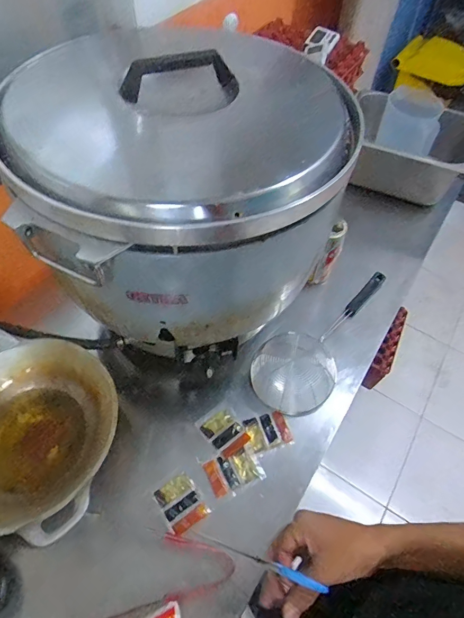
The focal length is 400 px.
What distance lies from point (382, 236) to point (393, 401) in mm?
851

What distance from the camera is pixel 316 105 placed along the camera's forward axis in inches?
24.10

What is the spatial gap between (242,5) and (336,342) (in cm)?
99.4

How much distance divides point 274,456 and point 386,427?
1292 mm

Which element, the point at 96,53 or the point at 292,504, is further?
the point at 96,53

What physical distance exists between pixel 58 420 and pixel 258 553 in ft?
1.256

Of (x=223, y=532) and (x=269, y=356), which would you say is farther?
(x=269, y=356)

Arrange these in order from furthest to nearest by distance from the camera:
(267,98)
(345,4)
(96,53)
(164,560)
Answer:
(345,4) → (96,53) → (267,98) → (164,560)

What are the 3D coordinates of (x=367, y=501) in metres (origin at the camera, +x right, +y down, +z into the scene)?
(0.545, 0.777, 1.596)

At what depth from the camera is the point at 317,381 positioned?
697mm

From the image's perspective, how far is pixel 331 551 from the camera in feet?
1.362

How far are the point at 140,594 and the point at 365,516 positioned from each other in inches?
51.31

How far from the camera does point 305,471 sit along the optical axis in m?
0.651

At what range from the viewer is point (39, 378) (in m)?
0.674

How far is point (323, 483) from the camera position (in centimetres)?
159.5

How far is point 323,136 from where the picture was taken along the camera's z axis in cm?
62.5

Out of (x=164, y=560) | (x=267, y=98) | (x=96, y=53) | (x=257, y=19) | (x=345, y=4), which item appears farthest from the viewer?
(x=345, y=4)

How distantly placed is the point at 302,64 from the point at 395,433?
5.225ft

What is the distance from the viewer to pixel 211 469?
0.644 m

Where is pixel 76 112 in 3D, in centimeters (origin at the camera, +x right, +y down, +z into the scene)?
(-31.5, -39.7, 80.0)

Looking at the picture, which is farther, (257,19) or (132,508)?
(257,19)

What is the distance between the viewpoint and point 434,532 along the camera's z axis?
0.428 m

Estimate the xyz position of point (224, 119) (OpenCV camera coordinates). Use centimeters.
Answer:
(-1.4, -35.4, 74.2)
